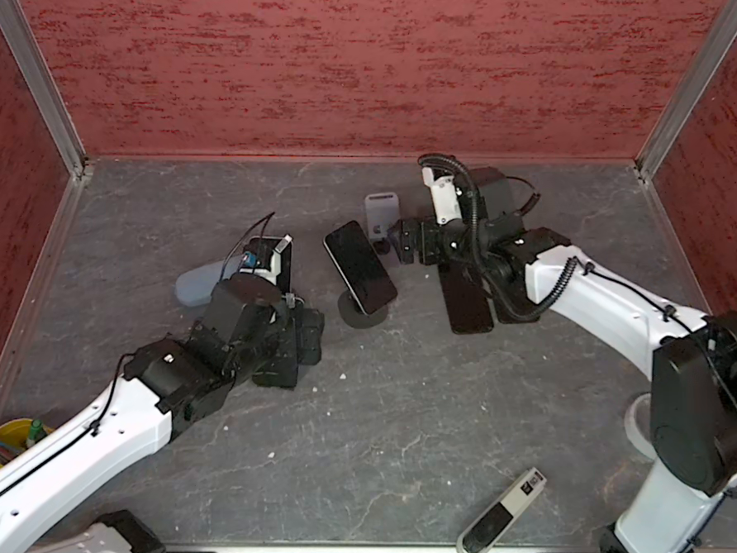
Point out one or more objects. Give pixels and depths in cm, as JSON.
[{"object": "dark round stand", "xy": [353, 314], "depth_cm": 97.1}, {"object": "silver black remote device", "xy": [477, 543], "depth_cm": 74.1}]
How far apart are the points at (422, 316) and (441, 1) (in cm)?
52.2
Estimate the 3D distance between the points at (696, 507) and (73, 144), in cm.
117.2
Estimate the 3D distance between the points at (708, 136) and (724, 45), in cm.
16.0
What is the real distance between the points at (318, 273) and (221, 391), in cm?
49.0
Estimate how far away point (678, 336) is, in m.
0.50
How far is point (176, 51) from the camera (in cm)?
106.1
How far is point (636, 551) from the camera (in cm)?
64.0
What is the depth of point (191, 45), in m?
1.05
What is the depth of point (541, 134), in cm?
121.1
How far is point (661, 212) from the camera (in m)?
1.23
